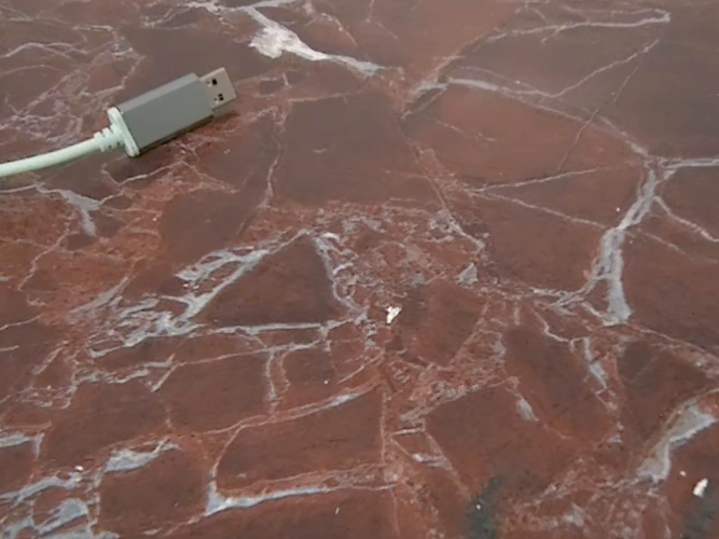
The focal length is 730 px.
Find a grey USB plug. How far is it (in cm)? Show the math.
Pixel: (174, 110)
Edge pixels: (120, 134), (229, 80)
Span in pixels = sqrt((229 - 120)^2 + (134 - 80)^2) = 122 px
True span: about 4.7 cm
Depth = focal length * true span / span in pixels = 730 * 4.7 / 122 = 28.1 cm
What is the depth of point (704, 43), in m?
0.34
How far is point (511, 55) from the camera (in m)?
0.33
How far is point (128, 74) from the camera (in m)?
0.32
